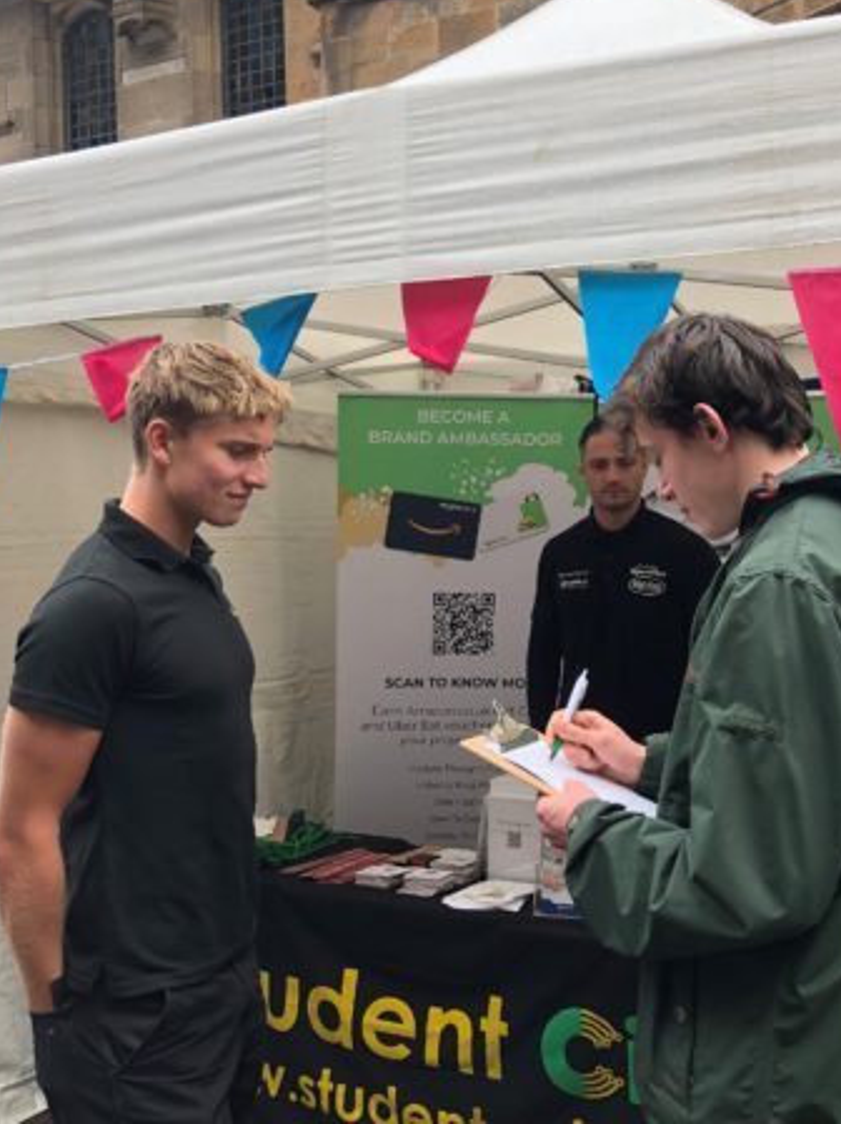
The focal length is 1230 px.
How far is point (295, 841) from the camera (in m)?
3.411
